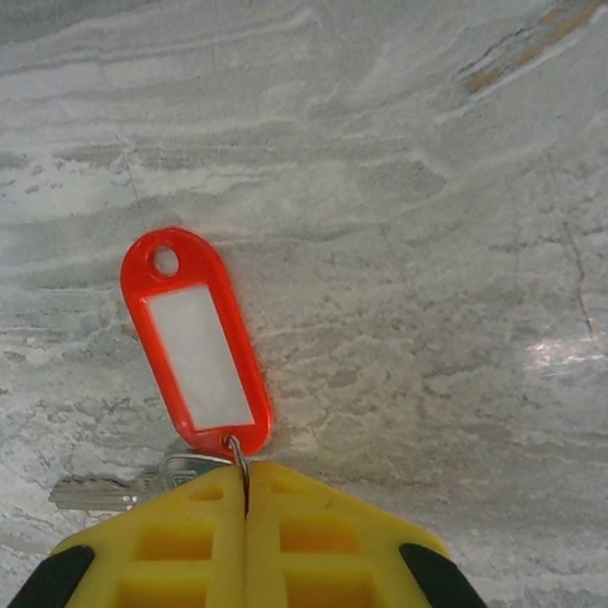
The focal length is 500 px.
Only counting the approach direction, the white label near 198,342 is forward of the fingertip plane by 0.5 inches.
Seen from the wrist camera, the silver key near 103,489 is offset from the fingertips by 1.3 inches left.
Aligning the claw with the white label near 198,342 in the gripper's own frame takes 0.4 inches left and 1.0 inches up.
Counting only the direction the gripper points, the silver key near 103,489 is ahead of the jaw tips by 0.7 inches.
